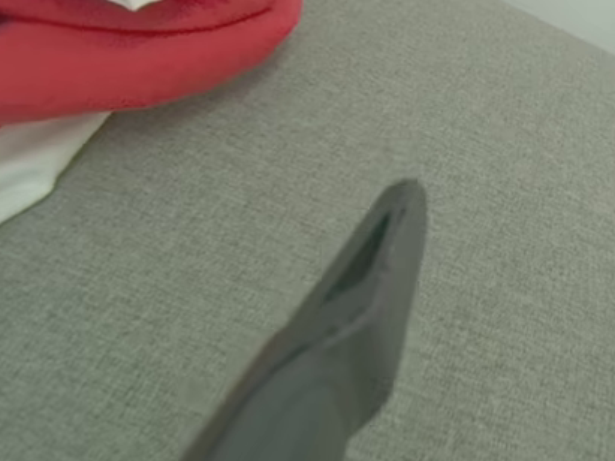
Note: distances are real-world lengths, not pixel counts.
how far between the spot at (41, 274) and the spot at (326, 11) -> 18.0 cm
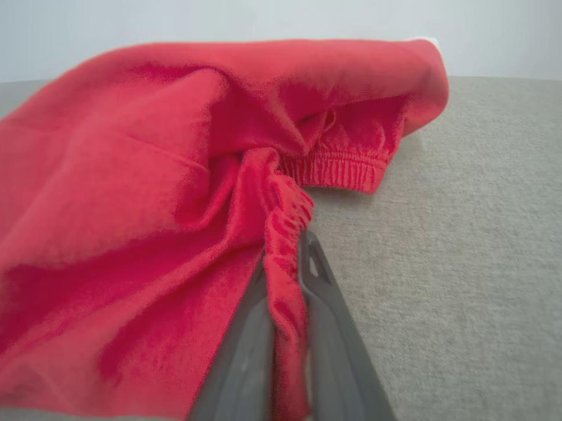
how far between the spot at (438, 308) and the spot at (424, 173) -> 9.1 cm
